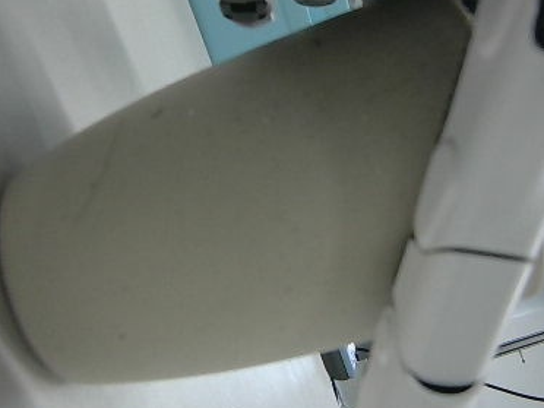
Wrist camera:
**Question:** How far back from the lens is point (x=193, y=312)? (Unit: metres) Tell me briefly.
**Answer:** From the viewpoint of this photo, point (x=193, y=312) is 0.143 m away.

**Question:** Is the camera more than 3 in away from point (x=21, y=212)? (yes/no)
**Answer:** yes

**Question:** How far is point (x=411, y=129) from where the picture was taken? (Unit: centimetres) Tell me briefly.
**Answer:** In camera coordinates, point (x=411, y=129) has a depth of 13.0 cm.

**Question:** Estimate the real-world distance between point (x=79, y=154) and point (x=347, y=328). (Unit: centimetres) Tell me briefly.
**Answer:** The 3D distance between point (x=79, y=154) and point (x=347, y=328) comes to 6.9 cm.

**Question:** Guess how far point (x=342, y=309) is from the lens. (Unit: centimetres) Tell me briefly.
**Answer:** Point (x=342, y=309) is at a depth of 14.5 cm.

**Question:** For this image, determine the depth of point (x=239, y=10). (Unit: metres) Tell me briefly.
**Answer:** In this image, the depth of point (x=239, y=10) is roughly 0.211 m.

